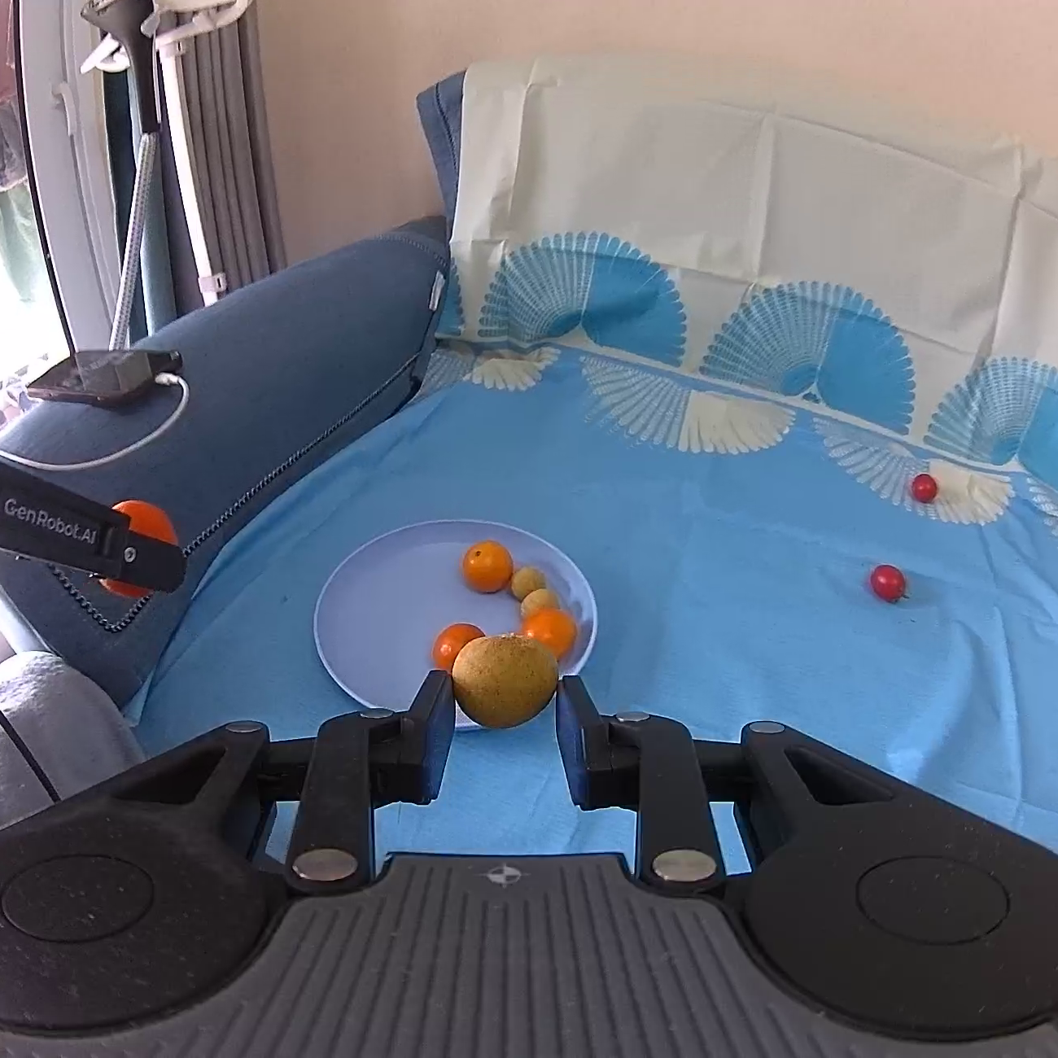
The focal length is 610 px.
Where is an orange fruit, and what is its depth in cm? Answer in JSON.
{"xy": [487, 563], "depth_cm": 44.4}
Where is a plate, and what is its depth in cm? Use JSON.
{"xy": [388, 601], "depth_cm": 44.6}
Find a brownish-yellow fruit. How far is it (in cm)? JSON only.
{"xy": [505, 677], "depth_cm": 12.5}
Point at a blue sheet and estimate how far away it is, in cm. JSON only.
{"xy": [1007, 688], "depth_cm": 35.6}
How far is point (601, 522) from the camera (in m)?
0.53
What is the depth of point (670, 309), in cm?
66.9
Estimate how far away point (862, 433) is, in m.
0.63
